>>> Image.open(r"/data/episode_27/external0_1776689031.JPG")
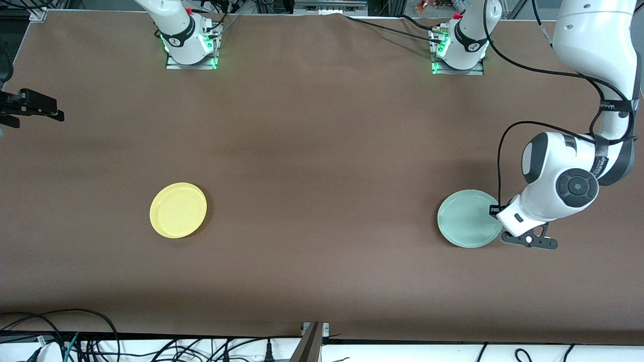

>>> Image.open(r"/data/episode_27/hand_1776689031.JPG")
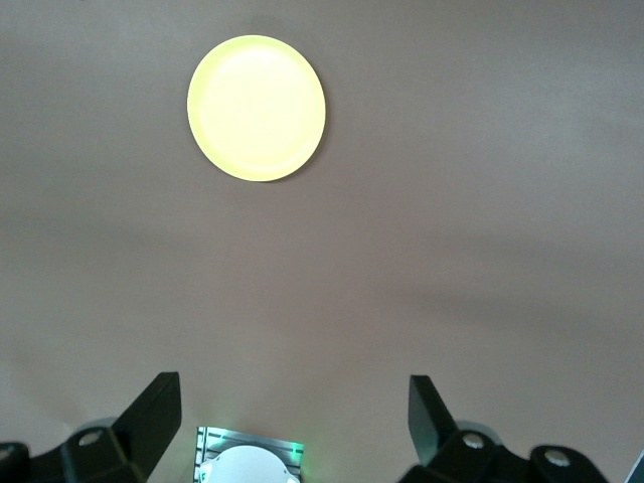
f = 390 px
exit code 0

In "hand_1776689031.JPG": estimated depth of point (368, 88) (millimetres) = 515
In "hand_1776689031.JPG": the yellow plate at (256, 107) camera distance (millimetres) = 526
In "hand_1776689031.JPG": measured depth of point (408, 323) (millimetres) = 617
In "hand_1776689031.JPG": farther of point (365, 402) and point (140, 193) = point (365, 402)
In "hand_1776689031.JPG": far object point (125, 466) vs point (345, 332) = point (345, 332)
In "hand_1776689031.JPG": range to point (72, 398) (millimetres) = 700
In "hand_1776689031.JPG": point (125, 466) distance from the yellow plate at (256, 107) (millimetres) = 498
